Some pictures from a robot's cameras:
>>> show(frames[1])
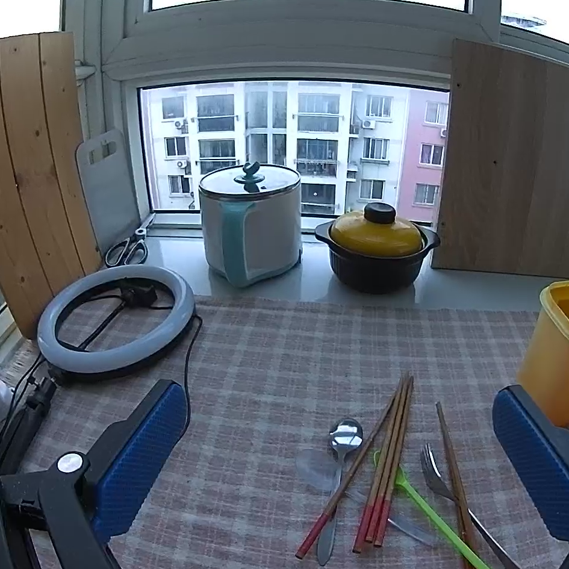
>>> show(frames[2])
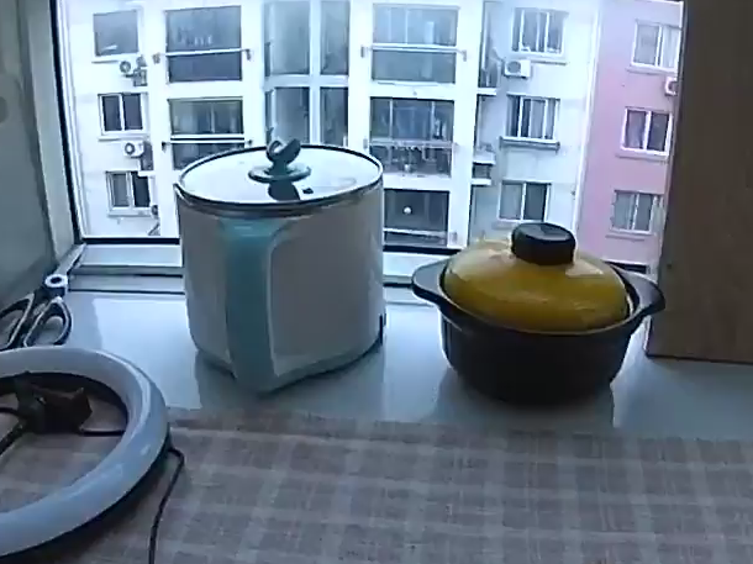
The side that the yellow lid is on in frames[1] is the right.
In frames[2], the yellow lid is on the right.
